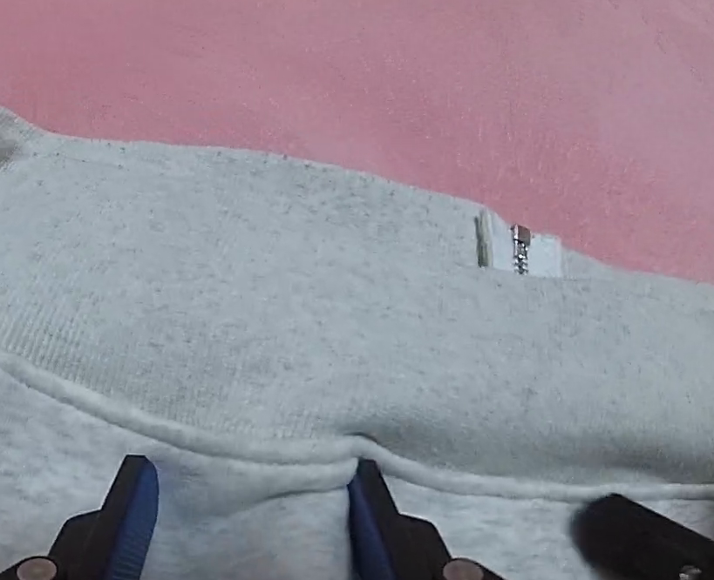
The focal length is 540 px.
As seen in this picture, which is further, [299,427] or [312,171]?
[312,171]

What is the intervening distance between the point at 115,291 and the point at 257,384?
0.162ft

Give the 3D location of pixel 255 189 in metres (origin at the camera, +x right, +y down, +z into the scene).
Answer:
(-0.033, -0.034, 0.174)

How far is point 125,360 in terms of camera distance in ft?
0.437

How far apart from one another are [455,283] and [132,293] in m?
0.099

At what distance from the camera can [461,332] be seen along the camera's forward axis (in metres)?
0.159

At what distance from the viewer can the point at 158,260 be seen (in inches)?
5.90

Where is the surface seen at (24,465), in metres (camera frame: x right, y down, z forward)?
(-0.086, 0.045, 0.115)

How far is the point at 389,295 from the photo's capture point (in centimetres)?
16.2

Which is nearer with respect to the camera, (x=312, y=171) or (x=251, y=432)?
(x=251, y=432)

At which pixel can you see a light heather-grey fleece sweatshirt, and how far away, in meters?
(177, 260), 0.151 meters

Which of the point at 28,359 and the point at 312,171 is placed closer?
the point at 28,359

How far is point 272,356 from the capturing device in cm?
14.1

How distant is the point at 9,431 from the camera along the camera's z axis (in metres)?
0.118

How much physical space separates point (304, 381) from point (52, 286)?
0.258ft

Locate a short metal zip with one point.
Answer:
[522, 248]

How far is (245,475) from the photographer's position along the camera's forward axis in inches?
4.92

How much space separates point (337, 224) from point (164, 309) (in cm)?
6.3

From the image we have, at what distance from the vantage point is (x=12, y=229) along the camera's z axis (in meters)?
0.145
